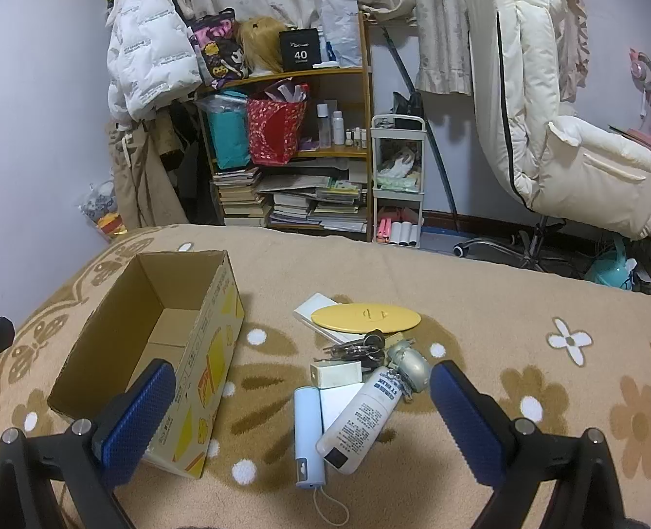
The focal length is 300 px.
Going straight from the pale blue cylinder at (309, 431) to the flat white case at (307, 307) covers 18.4 centimetres.
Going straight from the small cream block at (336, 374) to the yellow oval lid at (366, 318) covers 10.0 centimetres.
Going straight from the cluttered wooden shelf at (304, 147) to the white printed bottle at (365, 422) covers 107.3 centimetres.
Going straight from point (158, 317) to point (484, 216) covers 142.5 centimetres.
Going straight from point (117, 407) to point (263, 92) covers 112.4 centimetres.
